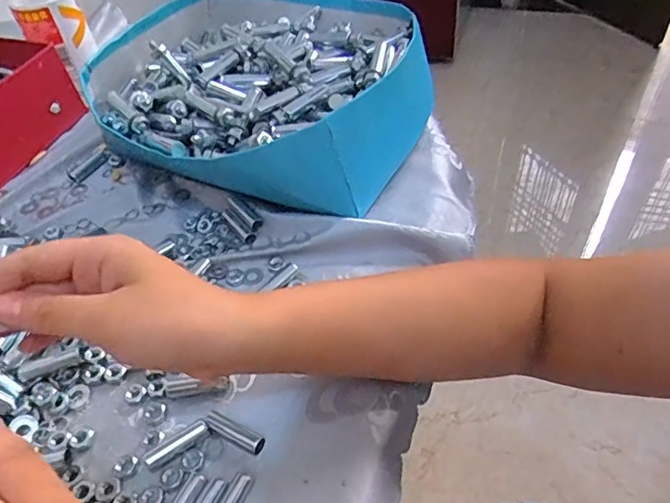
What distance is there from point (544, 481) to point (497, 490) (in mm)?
91

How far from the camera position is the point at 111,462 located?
310mm

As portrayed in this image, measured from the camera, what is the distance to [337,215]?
0.418 meters

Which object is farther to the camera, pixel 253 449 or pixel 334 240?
pixel 334 240

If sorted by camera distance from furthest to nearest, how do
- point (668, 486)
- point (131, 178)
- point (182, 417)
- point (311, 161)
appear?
point (668, 486), point (131, 178), point (311, 161), point (182, 417)

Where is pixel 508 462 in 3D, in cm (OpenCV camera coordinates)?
(34.4, 41.8, 103.7)

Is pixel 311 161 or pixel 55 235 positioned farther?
pixel 55 235

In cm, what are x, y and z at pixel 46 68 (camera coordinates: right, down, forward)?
(-28.7, -18.2, 51.9)

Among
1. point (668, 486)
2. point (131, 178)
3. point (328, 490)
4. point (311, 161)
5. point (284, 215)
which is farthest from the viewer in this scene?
point (668, 486)

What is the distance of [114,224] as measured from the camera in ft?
1.497

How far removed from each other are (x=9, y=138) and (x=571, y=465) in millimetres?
1059

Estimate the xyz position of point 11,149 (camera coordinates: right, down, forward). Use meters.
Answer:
(-0.327, -0.103, 0.528)

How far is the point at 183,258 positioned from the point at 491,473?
878 millimetres

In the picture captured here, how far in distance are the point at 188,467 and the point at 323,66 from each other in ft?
1.069

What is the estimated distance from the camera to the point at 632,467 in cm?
97.4

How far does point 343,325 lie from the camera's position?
282 mm

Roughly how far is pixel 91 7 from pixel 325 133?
1204 millimetres

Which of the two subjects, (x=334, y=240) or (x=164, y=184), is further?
(x=164, y=184)

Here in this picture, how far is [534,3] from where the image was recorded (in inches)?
100.79

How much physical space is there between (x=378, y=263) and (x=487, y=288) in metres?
0.102

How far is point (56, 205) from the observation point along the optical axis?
482 millimetres

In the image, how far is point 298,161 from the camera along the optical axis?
38.3 cm

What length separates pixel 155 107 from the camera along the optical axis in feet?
1.412
